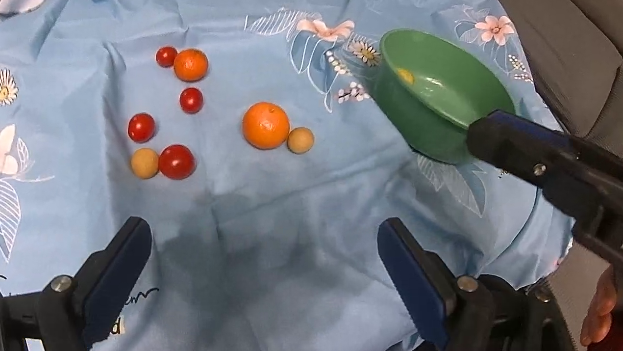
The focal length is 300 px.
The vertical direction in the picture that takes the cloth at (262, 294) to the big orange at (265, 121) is up.
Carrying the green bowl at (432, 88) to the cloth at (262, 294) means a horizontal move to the left in the frame.
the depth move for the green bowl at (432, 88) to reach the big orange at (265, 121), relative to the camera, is closer
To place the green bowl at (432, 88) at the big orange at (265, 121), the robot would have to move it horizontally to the left in the image.
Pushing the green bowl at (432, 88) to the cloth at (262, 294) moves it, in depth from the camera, closer
